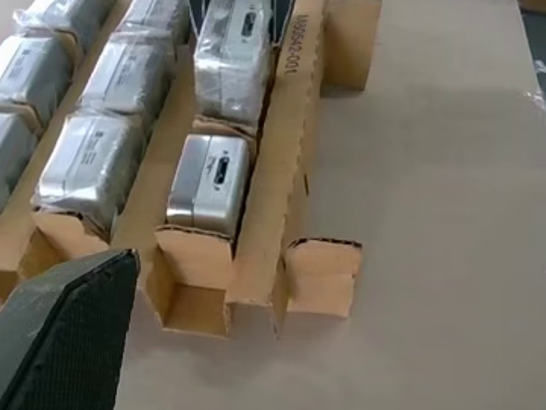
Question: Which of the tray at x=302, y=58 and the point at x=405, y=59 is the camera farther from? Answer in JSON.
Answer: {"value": "point at x=405, y=59"}

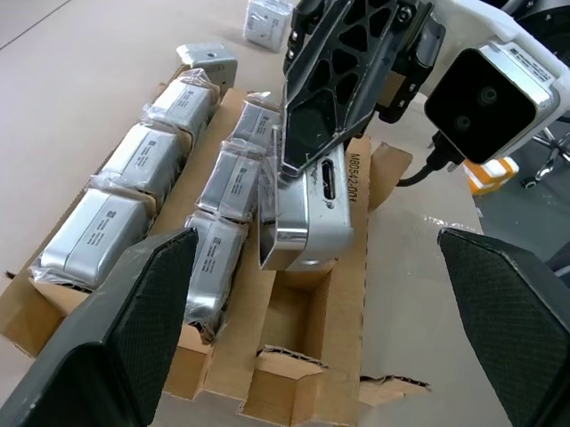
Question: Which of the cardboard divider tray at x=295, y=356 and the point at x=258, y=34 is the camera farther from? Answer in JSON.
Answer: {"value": "point at x=258, y=34"}

